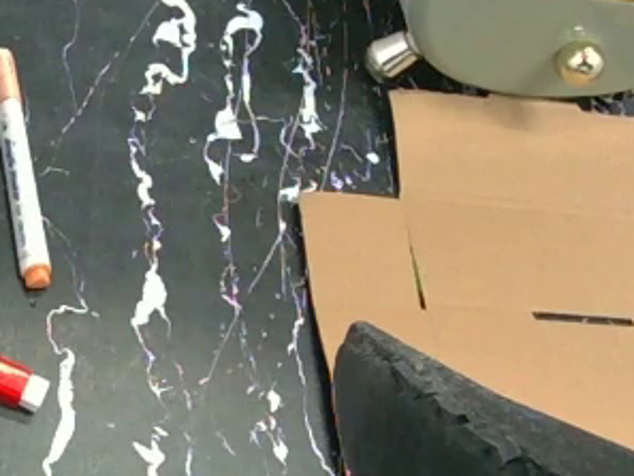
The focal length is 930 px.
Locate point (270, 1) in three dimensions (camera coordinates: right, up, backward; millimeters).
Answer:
(-27, 133, -526)

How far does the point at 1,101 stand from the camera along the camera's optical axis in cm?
40.6

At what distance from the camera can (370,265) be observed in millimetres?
459

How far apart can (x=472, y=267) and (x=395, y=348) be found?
0.35 metres

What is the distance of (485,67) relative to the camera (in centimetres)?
50.7

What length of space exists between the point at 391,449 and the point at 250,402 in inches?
10.91

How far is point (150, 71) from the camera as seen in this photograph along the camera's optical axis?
0.46 m

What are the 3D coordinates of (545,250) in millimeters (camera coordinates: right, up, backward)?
(112, -6, -515)

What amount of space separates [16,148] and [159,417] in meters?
0.13

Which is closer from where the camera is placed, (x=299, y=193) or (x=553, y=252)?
(x=299, y=193)

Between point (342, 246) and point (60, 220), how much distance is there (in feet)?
0.45

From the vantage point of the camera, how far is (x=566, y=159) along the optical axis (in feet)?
1.80

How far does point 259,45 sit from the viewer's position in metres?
0.51

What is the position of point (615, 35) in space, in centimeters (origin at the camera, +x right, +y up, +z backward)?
(14.3, 10.1, -50.6)

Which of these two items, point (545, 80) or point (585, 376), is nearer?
point (585, 376)

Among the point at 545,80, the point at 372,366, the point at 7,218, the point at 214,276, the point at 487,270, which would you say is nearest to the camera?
the point at 372,366

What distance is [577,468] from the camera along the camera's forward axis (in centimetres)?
9.6

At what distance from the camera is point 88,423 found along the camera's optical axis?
0.36 m

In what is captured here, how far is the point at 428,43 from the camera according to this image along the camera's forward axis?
0.48 metres

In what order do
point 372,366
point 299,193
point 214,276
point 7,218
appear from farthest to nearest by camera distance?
point 299,193 → point 214,276 → point 7,218 → point 372,366

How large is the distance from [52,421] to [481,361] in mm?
207

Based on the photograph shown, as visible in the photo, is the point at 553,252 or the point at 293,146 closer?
the point at 293,146

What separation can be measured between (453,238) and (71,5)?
227 millimetres
